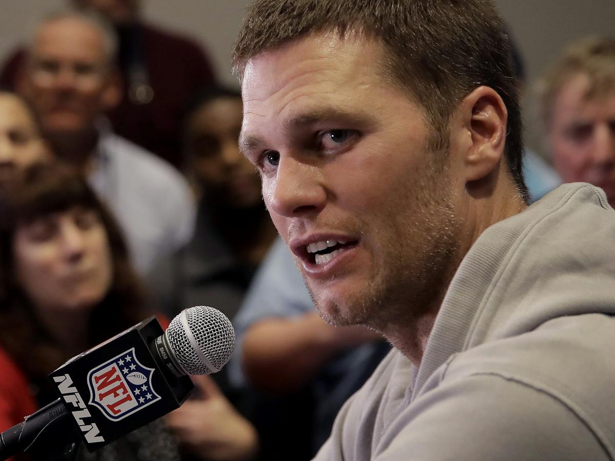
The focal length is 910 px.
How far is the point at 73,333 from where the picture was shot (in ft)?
8.91

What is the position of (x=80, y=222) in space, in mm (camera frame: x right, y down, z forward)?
(-703, -26, 2819)

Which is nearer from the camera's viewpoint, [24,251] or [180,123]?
[24,251]

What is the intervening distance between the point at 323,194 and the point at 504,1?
456 centimetres

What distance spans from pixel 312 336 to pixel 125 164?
157 cm

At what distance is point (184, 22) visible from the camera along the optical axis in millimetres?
5312

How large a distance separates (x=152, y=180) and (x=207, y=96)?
0.45m

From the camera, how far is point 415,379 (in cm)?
130

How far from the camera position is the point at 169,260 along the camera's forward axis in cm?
342

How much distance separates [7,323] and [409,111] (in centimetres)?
169

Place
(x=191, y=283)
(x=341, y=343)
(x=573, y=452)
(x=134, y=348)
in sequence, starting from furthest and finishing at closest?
(x=191, y=283), (x=341, y=343), (x=134, y=348), (x=573, y=452)

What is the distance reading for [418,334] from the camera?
4.67 ft

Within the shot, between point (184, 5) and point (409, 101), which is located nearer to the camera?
point (409, 101)

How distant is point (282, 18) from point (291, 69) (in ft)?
0.28

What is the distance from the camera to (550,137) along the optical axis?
321cm

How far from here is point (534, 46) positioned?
5579mm

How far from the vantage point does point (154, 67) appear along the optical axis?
14.5 ft

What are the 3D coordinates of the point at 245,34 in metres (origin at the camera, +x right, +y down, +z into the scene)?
(-0.10, -0.32, 1.48)

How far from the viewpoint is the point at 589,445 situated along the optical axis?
992 mm

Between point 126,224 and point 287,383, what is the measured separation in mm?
1283

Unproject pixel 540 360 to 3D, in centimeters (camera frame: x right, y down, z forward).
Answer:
(26, 15, 102)

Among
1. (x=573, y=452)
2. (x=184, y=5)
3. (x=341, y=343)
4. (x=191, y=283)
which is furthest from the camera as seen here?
(x=184, y=5)
